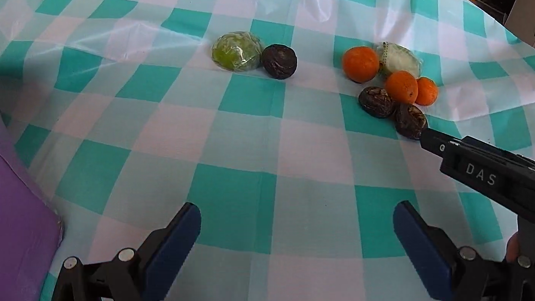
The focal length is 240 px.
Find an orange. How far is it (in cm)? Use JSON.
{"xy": [361, 60], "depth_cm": 25.1}
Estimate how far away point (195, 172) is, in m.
0.149
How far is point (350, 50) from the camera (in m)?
0.258
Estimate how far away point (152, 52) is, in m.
0.226
